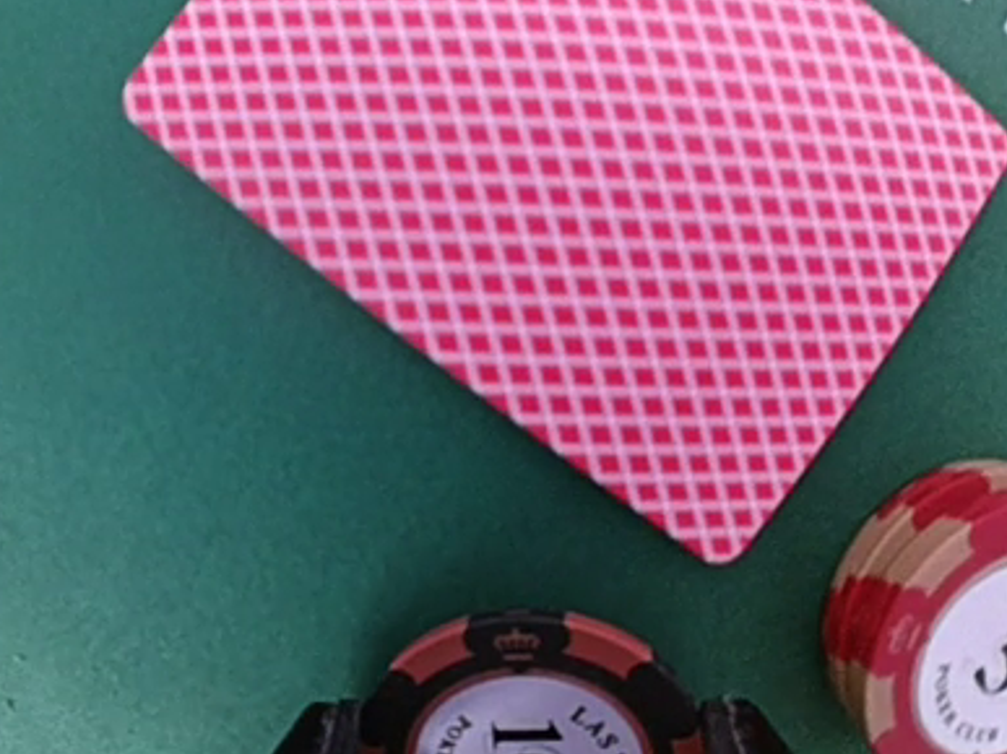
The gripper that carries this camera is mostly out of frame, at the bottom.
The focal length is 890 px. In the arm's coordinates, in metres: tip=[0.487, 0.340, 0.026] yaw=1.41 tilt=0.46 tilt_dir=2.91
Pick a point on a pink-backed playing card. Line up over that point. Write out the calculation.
Pink-backed playing card: pixel (506, 66)
Going straight down, the gripper lands at: (529, 752)
Gap right in the image ≈ -0.001 m
Gap up in the image ≈ 0.078 m
Image right, in the arm's axes = (cos(yaw), sin(yaw)) = (cos(1.41), sin(1.41)) = (0.160, 0.987)
Image up, in the arm's axes = (-sin(yaw), cos(yaw)) = (-0.987, 0.160)
Move = gap right * image right + gap up * image up = -0.001 * (0.160, 0.987) + 0.078 * (-0.987, 0.160) = (-0.077, 0.011) m
Goal = tip + move = (0.487, 0.340) + (-0.077, 0.011) = (0.410, 0.351) m
Distance to move = sqrt((-0.077)^2 + 0.011^2) = 0.078 m
Lined up to begin with (within 0.02 m)? 0.078 >= 0.02, so no
